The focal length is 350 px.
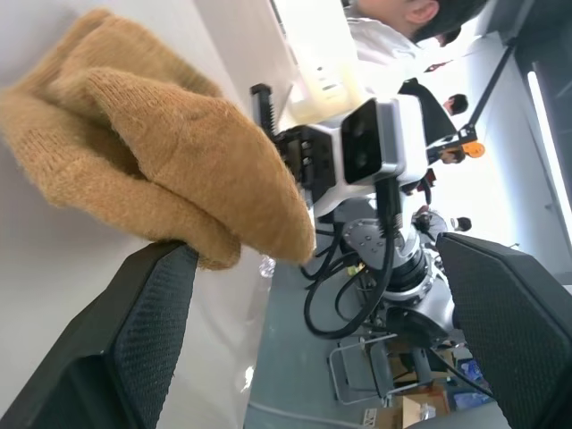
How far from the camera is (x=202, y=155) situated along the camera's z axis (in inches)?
3.54

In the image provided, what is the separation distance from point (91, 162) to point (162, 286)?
0.04 meters

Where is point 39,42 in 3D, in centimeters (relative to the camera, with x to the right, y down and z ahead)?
(-9.8, -6.9, 13.6)

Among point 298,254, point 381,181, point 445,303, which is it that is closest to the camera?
point 298,254

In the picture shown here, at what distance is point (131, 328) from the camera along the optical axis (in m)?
0.06

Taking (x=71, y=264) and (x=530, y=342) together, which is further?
(x=71, y=264)

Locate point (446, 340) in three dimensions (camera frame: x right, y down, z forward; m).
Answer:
(0.155, 0.122, 0.339)

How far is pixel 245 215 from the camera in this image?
9.6 centimetres

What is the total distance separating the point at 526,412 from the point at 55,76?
0.15 m

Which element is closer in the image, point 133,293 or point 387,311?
point 133,293

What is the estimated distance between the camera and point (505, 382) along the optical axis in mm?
71

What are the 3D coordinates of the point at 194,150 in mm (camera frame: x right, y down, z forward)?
(-24, -17, 89)

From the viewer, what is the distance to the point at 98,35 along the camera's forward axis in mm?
129

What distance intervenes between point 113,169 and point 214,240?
0.03 metres

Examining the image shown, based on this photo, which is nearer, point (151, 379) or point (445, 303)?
point (151, 379)

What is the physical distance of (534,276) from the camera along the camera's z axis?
68 mm

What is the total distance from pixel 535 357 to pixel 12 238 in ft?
0.43

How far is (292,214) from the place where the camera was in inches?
3.87

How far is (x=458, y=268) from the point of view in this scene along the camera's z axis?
0.09 metres

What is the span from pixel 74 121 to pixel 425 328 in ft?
1.12

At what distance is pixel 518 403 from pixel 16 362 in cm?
12.6

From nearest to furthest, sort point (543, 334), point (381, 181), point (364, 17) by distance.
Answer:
1. point (543, 334)
2. point (381, 181)
3. point (364, 17)

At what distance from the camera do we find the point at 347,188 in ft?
0.71
